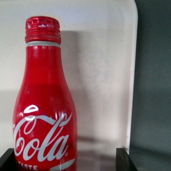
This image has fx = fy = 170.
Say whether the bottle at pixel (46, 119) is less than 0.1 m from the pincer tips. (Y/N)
Y.
